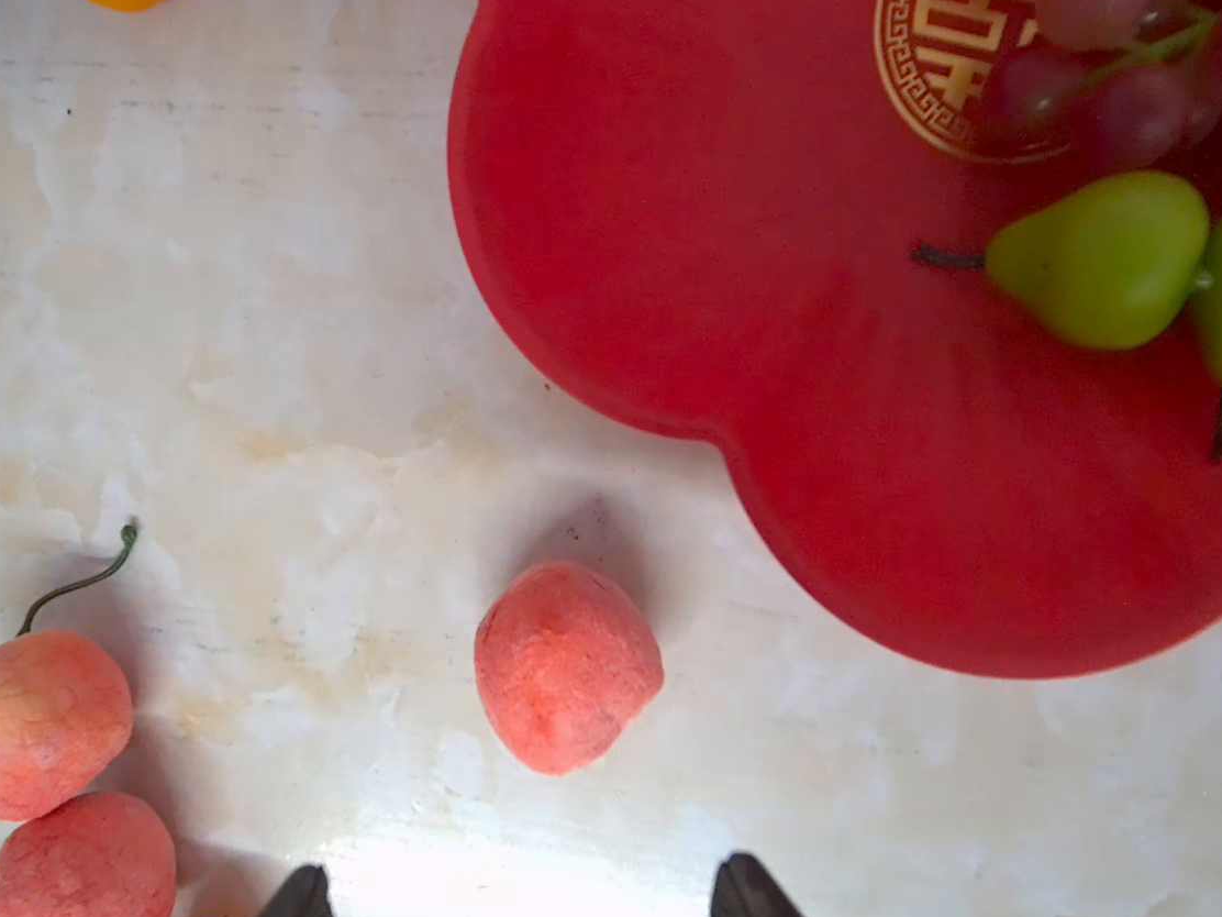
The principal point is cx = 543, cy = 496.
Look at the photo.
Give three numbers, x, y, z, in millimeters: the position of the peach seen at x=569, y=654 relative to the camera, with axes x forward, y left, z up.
(150, -9, -34)

